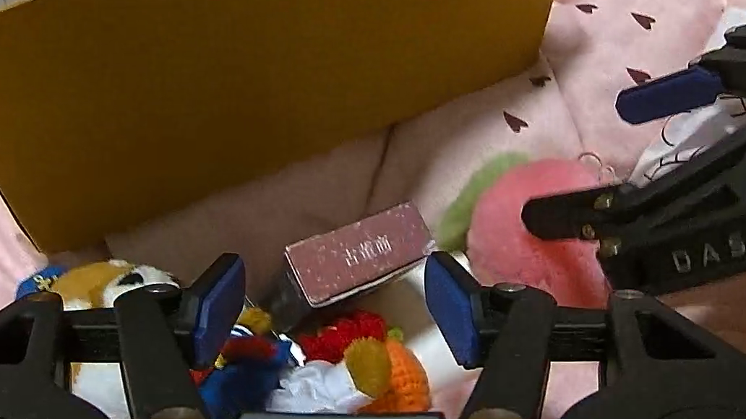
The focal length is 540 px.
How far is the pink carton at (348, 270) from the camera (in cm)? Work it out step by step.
True size: about 2.5 cm
Endpoints: (327, 233), (361, 293)
Apparent size = sqrt((361 - 327)^2 + (293 - 233)^2) = 69 px
Distance from the camera = focal length * true size / apparent size = 540 * 2.5 / 69 = 19.6 cm
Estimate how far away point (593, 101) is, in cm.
27.5
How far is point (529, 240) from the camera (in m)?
0.202
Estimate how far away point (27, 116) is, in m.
0.163
